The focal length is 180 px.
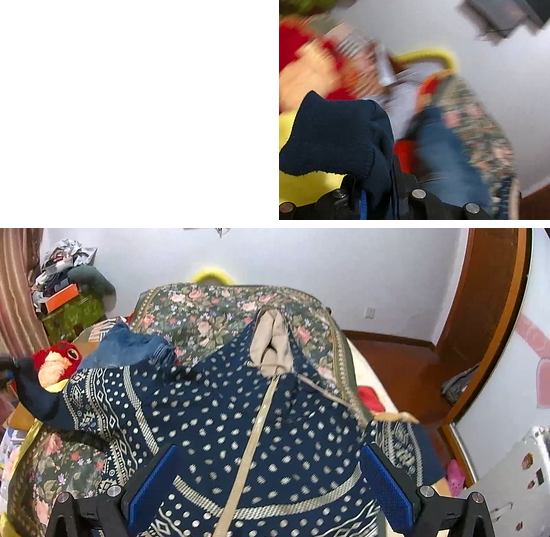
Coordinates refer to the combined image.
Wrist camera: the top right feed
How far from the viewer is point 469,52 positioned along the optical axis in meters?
1.221

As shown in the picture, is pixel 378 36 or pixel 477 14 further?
pixel 378 36

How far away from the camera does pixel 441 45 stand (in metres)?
1.242

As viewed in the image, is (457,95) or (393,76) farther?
(393,76)

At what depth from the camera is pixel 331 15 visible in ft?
4.011

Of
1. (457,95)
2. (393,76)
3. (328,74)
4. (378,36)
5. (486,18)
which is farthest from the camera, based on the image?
(378,36)

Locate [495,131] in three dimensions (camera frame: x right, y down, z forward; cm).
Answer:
(37.5, 9.2, 73.5)

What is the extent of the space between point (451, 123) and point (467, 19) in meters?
0.954

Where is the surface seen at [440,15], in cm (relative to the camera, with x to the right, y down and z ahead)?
(21.6, -66.9, 111.9)

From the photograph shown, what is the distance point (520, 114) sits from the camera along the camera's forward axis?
1.377 metres

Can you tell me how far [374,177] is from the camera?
78 mm

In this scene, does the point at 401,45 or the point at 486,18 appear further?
the point at 401,45

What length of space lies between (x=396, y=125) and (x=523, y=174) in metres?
2.069

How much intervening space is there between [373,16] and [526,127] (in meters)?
1.658

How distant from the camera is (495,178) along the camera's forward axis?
551 millimetres

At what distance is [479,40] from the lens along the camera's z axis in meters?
1.156

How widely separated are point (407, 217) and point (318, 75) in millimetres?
295

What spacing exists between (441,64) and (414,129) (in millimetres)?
1038

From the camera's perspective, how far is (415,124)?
38.5cm

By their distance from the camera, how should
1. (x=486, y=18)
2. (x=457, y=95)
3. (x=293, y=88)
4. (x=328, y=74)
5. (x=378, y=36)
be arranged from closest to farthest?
(x=293, y=88) → (x=328, y=74) → (x=457, y=95) → (x=486, y=18) → (x=378, y=36)

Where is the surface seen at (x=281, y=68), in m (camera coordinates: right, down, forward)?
(-0.216, -0.073, 0.223)

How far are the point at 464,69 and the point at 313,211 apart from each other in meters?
1.369

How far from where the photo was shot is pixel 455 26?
44.89 inches
